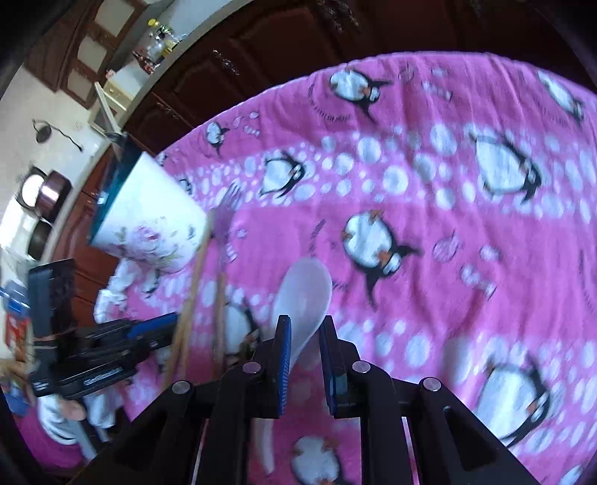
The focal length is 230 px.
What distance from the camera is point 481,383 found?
0.242 feet

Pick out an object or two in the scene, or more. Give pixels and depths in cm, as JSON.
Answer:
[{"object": "cloth", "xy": [466, 242], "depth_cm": 10.6}, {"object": "white ceramic spoon", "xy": [304, 294], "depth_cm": 12.5}]

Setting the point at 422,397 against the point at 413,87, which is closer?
the point at 422,397

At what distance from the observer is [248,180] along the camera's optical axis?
22.9cm

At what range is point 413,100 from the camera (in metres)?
0.12

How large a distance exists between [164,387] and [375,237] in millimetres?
239

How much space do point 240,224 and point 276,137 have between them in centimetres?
9.6

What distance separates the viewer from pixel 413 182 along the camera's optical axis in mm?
134

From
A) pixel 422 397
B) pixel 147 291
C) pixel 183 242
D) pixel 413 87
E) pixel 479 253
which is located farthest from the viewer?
pixel 147 291

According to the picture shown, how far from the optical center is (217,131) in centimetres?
24.8

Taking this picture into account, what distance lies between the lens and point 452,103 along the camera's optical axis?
0.354ft

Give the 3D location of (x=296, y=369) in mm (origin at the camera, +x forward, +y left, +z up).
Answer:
(129, 3, -62)

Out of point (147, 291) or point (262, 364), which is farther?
point (147, 291)

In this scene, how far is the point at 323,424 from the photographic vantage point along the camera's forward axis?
0.348ft

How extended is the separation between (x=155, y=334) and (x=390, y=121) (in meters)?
0.26

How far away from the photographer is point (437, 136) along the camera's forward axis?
0.12m

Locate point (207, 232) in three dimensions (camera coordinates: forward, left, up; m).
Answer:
(0.233, 0.101, 0.036)

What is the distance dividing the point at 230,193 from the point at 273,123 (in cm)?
9.1
